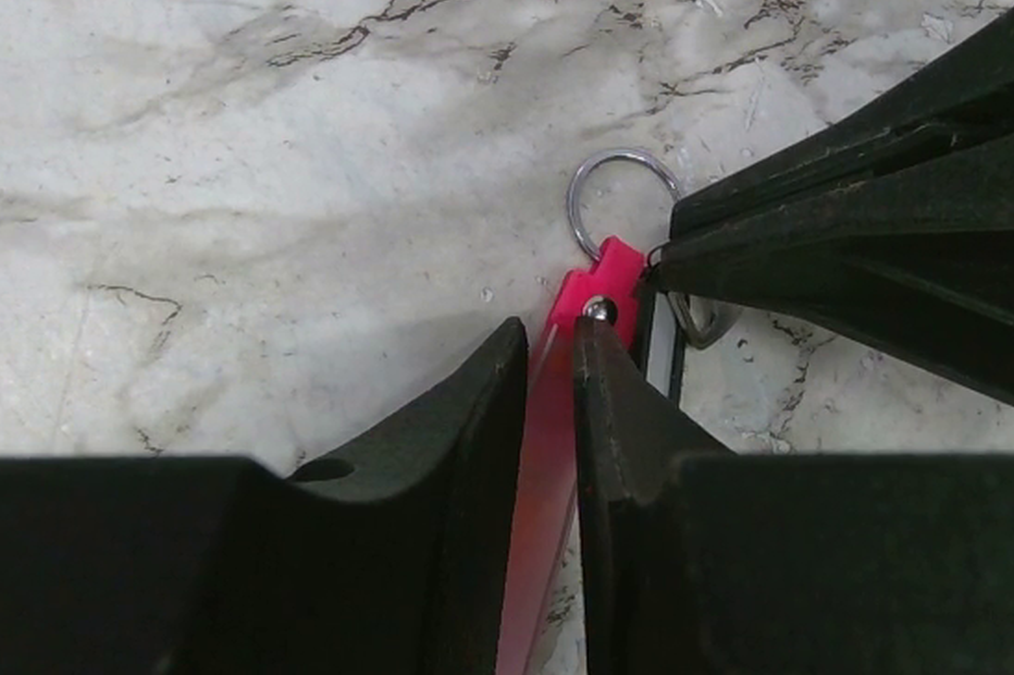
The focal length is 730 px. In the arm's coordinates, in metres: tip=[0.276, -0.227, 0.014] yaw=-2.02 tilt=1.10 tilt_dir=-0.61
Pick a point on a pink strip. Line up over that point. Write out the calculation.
Pink strip: pixel (611, 276)
Where the gripper would land: (547, 335)
Gap right in the picture ≈ 0.015 m
Gap up in the picture ≈ 0.013 m
Picture right, in the arm's axes = (cos(yaw), sin(yaw)) = (cos(-2.02), sin(-2.02)) = (-0.434, -0.901)
Picture up, in the arm's axes = (-sin(yaw), cos(yaw)) = (0.901, -0.434)
Move = gap right × picture right + gap up × picture up = 0.015 × (-0.434, -0.901) + 0.013 × (0.901, -0.434) = (0.005, -0.019) m
Goal = tip + move = (0.276, -0.227) + (0.005, -0.019) = (0.281, -0.246) m
Distance to move = √(0.005² + (-0.019)²) = 0.01965 m
Lined up before the move (within 0.02 m)? 0.01965 < 0.02, so yes
